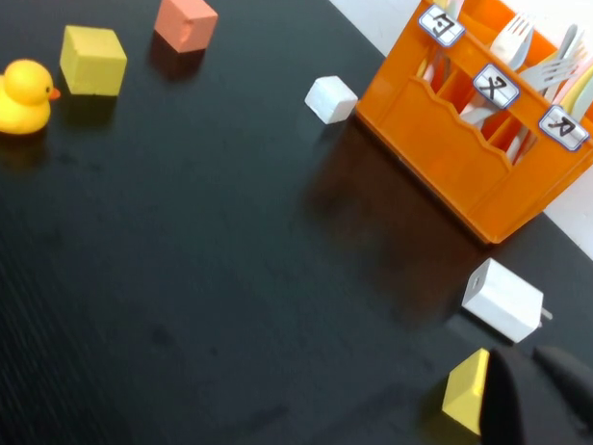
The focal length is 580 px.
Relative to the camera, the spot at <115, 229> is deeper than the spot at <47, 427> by 90 mm.
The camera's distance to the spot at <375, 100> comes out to 570 mm.
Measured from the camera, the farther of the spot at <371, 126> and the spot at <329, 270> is the spot at <371, 126>.
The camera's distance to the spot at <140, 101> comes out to 460 mm.
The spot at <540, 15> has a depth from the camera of 607 mm.
